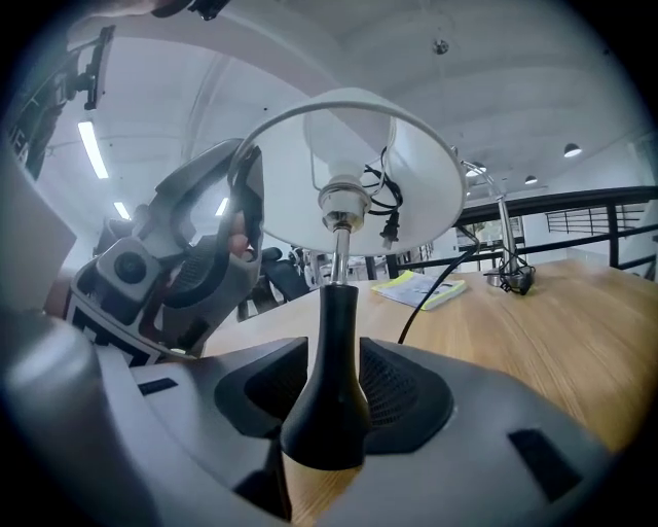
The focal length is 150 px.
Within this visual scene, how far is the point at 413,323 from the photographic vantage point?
0.289 metres

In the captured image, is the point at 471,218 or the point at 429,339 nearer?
the point at 429,339

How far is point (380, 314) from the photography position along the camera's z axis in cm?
37.4

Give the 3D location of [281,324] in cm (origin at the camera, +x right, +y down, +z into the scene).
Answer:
(-14.2, 18.1, 42.9)

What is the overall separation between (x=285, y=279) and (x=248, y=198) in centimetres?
124.3

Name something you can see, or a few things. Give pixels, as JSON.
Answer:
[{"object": "black stem", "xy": [334, 339]}]

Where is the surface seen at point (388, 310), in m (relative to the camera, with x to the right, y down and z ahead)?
(0.154, 0.124, 0.386)

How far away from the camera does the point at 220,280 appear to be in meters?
0.066

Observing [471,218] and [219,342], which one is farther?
[471,218]

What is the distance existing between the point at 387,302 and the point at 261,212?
16.91 inches

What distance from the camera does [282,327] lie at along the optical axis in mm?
404

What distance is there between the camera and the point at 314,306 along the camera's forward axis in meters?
0.546

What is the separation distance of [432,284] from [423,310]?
145mm

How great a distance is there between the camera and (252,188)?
10.1 cm

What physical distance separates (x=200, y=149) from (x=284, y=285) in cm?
341.6

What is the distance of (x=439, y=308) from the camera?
31.5 cm

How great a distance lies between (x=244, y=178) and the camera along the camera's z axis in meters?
0.094
